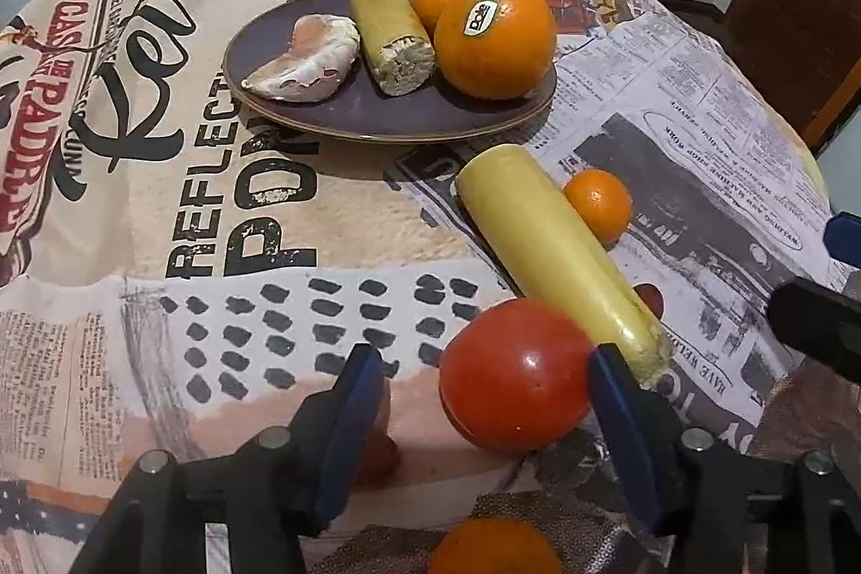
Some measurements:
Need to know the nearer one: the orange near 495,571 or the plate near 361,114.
I'd say the orange.
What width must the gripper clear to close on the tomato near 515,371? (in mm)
46 mm, roughly.
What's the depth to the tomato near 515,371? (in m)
That's 0.112 m.
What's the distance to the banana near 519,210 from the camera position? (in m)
About 0.161 m from the camera.
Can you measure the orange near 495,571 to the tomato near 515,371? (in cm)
Approximately 5.5 cm.
